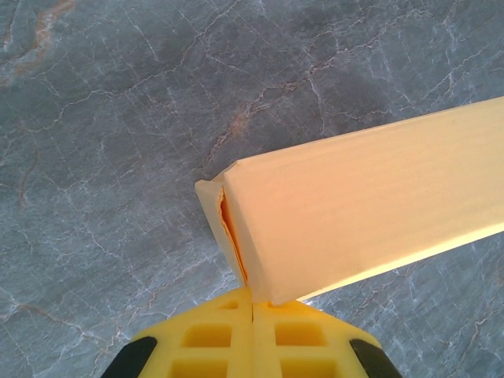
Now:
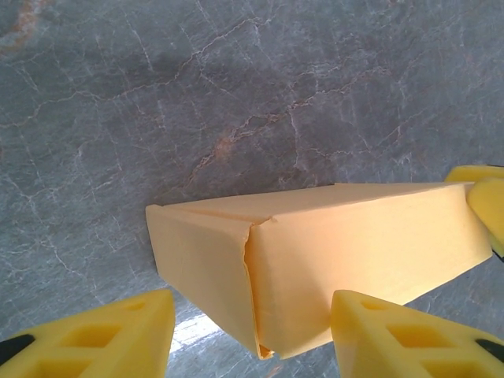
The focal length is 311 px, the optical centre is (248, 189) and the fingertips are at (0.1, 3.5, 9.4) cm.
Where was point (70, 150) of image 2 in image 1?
[93, 145]
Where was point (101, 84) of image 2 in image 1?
[113, 81]
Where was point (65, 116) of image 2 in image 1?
[85, 115]
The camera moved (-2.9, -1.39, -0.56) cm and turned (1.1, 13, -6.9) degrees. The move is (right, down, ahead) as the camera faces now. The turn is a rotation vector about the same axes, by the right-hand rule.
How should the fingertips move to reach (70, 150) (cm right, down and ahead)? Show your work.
Same point in image 1: (93, 145)
Lens distortion: small
With the camera's turn undone = (93, 145) rotated by (-1.1, -13, 6.9) degrees = (0, 119)
Shift in x = 0 - 70 = -70 px
Pixels from centre = 0 - 248 = -248 px
Depth = (focal length * move right - pixels from centre * move ahead) / shift = (311 * (-2.9) - (-248) * (-0.56)) / (-70) = (-901.9 - 138.88) / (-70) = -1040.78 / (-70) = 14.9 cm
Right of the camera = (x - centre x) * depth / focal length = (70 - 248) * 14.9 / 311 = -8.5 cm
Down from the camera = (y - centre y) * depth / focal length = (150 - 189) * 14.9 / 311 = -1.9 cm
From the fingertips = (right, down, depth) - fingertips = (-8.5, -1.9, 14.9) - (0.1, 3.5, 9.4) = (-8.6, -5.4, 5.5) cm
If I closed now, would that point be between the fingertips? no
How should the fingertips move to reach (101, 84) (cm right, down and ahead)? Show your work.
Same point in image 1: (113, 81)
Lens distortion: small
With the camera's turn undone = (113, 81) rotated by (-1.1, -13, 6.9) degrees = (36, 52)
Shift in x = 36 - 101 = -65 px
Pixels from centre = 36 - 248 = -212 px
Depth = (focal length * move right - pixels from centre * move ahead) / shift = (311 * (-2.9) - (-212) * (-0.56)) / (-65) = (-901.9 - 118.72) / (-65) = -1020.62 / (-65) = 15.7 cm
Right of the camera = (x - centre x) * depth / focal length = (101 - 248) * 15.7 / 311 = -7.4 cm
Down from the camera = (y - centre y) * depth / focal length = (84 - 189) * 15.7 / 311 = -5.3 cm
From the fingertips = (right, down, depth) - fingertips = (-7.4, -5.3, 15.7) - (0.1, 3.5, 9.4) = (-7.5, -8.8, 6.3) cm
If I closed now, would that point be between the fingertips? no
